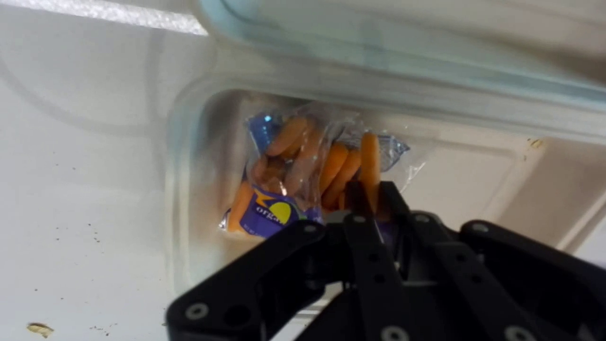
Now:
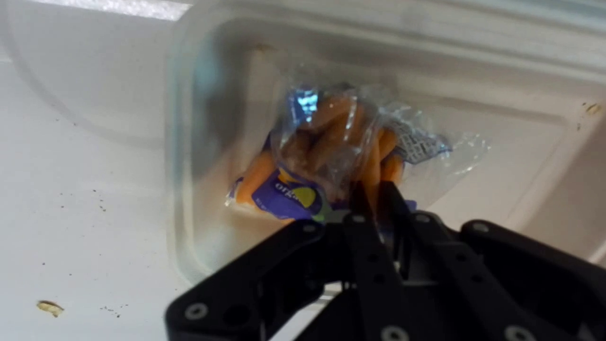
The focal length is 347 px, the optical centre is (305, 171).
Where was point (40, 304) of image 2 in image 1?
[30, 326]
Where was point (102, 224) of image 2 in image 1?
[94, 253]
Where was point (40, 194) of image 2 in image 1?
[34, 229]
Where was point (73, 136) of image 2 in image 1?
[68, 177]
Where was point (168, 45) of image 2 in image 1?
[160, 97]
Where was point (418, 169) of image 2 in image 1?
hidden
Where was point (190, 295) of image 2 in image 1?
on the gripper
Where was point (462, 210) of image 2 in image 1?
hidden
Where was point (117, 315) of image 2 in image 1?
[106, 333]
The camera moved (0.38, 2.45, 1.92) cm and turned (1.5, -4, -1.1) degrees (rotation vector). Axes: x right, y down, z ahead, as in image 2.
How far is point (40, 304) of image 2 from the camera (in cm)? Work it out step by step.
Same point in image 1: (30, 326)
Lens distortion: small
Corrected for the turn = (30, 326) rotated by (-1.5, 4, 1.1) degrees = (62, 324)
Parallax in x = 62 - 40 = 22 px
Pixels from centre = 62 - 305 = -243 px
Depth = (focal length * move right - pixels from centre * move ahead) / parallax = (347 * 0.38 - (-243) * 1.92) / 22 = (131.86 - (-466.56)) / 22 = 598.42 / 22 = 27.2 cm
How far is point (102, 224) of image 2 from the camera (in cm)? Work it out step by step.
Same point in image 1: (94, 253)
Lens distortion: small
Corrected for the turn = (94, 253) rotated by (-1.5, 4, 1.1) degrees = (123, 256)
Parallax in y = 256 - 224 = 32 px
Pixels from centre = 256 - 171 = 85 px
Depth = (focal length * move down - pixels from centre * move ahead) / parallax = (347 * 2.45 - 85 * 1.92) / 32 = (850.15 - 163.2) / 32 = 686.95 / 32 = 21.5 cm
